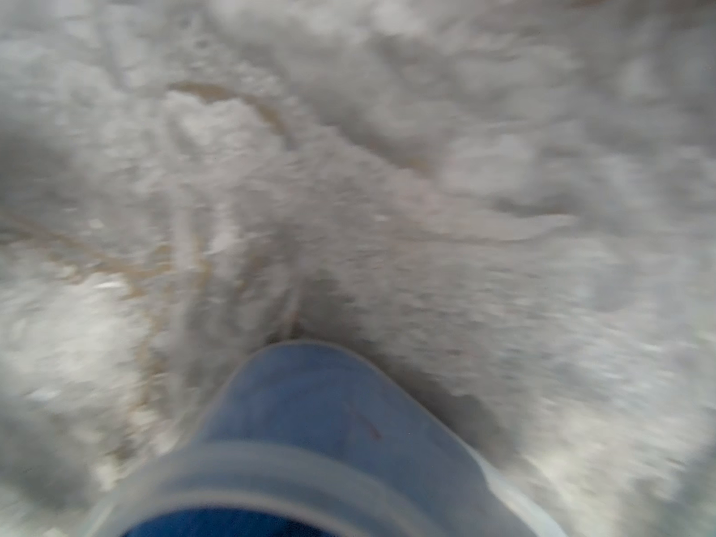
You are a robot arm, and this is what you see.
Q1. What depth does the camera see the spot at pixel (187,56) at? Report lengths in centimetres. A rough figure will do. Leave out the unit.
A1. 8

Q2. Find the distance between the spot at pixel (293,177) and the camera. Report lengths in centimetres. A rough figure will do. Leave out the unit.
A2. 9

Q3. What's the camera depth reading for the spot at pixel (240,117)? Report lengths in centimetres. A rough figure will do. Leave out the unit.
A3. 8

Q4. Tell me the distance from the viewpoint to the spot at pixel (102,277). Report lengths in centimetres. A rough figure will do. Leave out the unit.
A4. 9

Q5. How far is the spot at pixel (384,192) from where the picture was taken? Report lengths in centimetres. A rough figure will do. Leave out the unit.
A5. 9

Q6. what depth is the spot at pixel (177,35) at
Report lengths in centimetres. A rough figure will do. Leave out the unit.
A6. 8

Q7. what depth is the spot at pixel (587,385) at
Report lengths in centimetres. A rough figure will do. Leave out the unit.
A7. 10

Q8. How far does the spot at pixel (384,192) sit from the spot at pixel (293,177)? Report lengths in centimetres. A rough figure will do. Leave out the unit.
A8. 3

